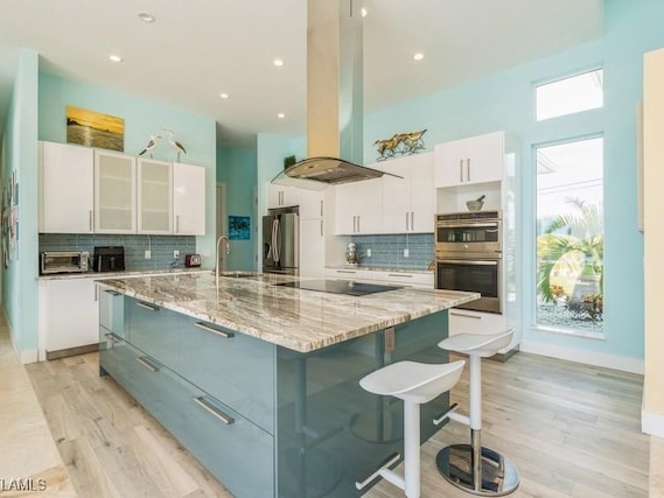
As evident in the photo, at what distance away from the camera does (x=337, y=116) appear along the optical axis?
258cm

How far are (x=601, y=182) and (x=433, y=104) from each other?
213 cm

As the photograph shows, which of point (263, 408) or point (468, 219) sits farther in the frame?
point (468, 219)

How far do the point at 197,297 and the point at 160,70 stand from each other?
3.18 m

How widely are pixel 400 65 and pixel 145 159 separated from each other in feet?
10.8

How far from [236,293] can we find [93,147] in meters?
3.40

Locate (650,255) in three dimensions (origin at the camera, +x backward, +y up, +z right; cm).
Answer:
(-212, -4, 199)

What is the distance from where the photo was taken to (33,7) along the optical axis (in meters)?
2.83

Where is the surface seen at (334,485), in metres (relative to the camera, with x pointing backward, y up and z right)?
(-1.43, -0.98, 0.01)

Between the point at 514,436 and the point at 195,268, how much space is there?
4312mm

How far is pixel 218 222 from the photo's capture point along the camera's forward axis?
7.08m

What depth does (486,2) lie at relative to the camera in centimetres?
275

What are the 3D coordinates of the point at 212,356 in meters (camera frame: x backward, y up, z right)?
(-1.63, -0.50, -0.55)

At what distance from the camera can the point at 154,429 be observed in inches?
86.9

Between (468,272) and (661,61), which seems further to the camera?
(468,272)

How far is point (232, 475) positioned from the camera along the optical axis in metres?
1.50

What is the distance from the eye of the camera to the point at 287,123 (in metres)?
5.59

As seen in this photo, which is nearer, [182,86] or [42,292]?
[42,292]

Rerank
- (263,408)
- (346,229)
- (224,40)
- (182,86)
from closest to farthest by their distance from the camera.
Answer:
(263,408)
(224,40)
(182,86)
(346,229)

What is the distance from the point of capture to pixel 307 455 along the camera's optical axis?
4.33 feet

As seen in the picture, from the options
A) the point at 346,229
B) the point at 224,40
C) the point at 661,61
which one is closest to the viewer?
the point at 661,61

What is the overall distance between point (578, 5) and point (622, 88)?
3.01ft

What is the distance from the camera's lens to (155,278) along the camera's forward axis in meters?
3.04
